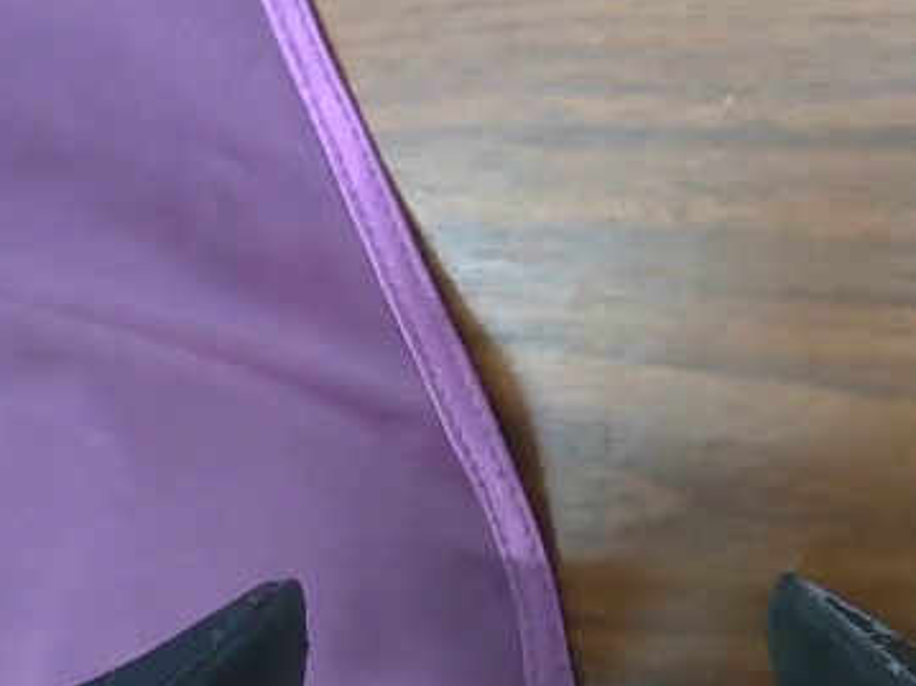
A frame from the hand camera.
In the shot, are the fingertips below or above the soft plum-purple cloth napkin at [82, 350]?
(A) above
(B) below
(B) below
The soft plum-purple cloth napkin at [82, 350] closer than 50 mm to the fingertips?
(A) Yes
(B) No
(B) No
